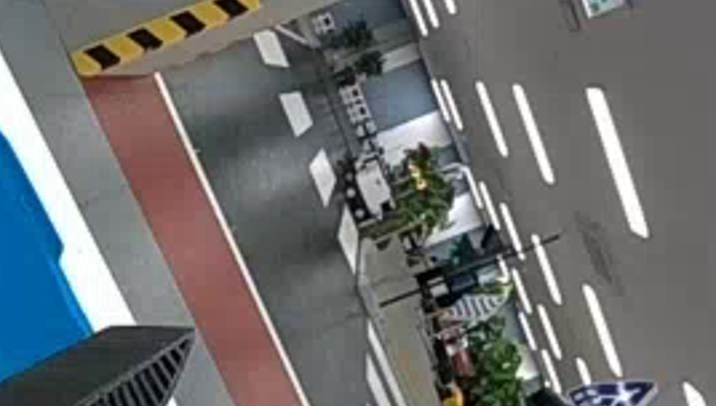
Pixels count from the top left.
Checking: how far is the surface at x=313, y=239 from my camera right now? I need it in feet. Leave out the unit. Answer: 19.4
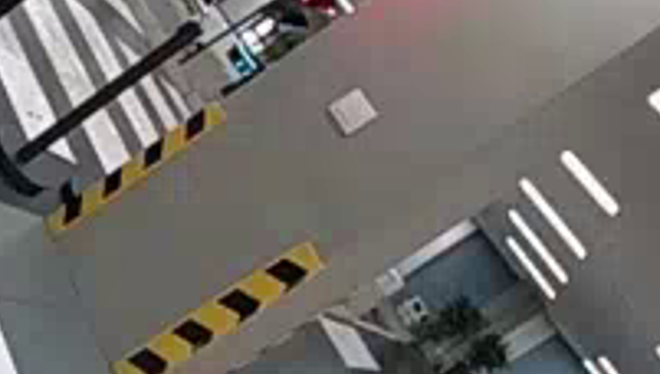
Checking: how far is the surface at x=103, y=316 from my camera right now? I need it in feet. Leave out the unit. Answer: 8.1
